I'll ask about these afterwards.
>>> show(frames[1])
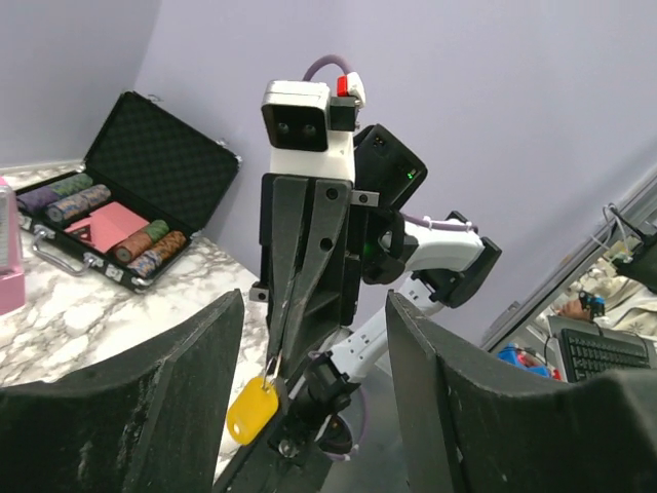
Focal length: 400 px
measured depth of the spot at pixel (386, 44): 77.5 cm.
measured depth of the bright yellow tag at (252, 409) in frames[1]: 21.3 cm.
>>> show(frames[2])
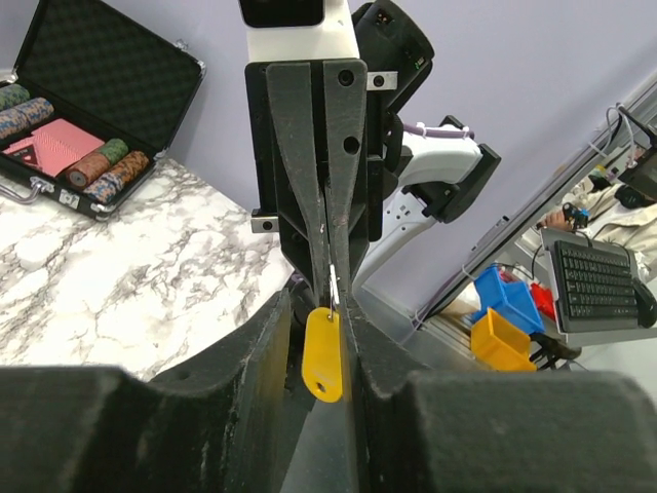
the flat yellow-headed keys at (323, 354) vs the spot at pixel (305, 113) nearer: The flat yellow-headed keys at (323, 354).
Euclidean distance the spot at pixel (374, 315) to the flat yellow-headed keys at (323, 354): 74.4 cm.
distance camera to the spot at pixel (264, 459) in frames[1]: 62.8 cm.
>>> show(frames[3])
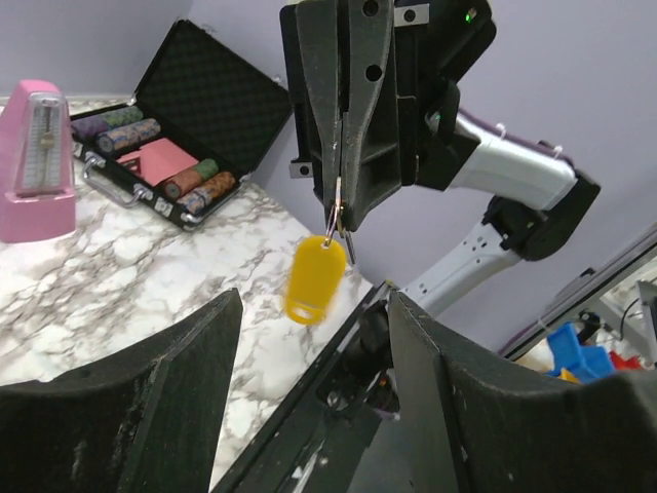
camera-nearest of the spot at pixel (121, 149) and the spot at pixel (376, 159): The spot at pixel (376, 159).
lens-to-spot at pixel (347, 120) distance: 18.8 cm.
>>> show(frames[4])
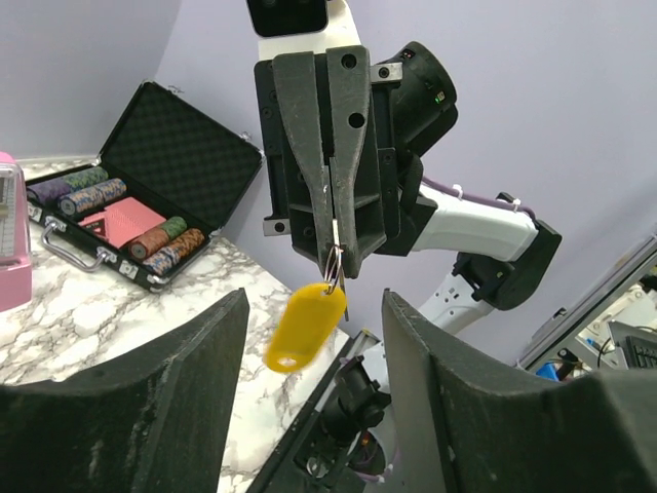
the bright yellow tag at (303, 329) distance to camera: 14.8 cm.
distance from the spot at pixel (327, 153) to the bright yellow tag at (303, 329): 8.5 cm.
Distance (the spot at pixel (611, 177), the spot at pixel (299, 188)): 69.8 cm.
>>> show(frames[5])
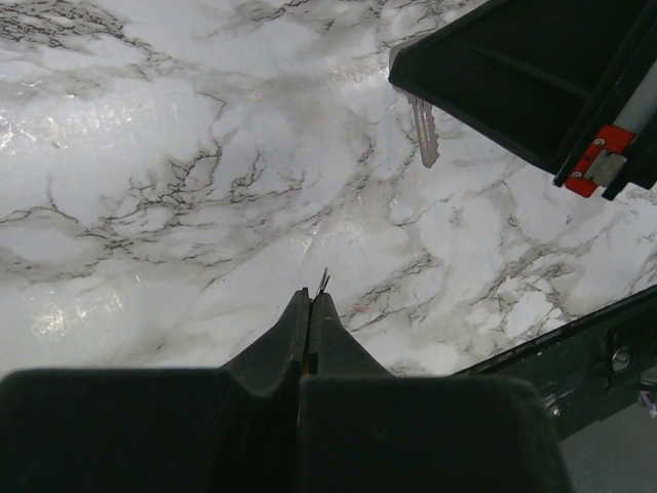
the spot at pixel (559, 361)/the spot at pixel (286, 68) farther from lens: The spot at pixel (559, 361).
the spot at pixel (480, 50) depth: 14.0 cm.
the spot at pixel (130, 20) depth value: 21.2 cm.
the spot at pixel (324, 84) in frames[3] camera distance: 19.7 cm.
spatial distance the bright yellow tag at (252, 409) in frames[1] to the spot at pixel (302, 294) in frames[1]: 6.7 cm.
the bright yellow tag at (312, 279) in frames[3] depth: 17.4 cm.
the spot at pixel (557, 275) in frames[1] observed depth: 78.9 cm.
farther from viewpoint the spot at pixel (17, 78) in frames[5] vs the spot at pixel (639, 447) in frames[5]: The spot at pixel (639, 447) in frames[5].
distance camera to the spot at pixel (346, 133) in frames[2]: 19.4 cm.
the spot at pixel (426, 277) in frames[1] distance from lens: 62.1 cm.
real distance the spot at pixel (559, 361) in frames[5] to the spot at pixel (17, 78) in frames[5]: 49.0 cm.
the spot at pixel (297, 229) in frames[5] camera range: 27.3 cm.
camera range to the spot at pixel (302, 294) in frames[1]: 23.1 cm.
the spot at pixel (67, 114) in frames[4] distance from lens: 80.2 cm.
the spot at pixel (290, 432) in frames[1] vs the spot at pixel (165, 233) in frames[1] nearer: The spot at pixel (290, 432) in frames[1].
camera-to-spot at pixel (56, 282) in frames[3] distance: 52.1 cm.
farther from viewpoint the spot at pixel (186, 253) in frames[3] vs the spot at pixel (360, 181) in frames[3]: The spot at pixel (186, 253) in frames[3].
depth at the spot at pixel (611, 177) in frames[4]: 68.8 cm.
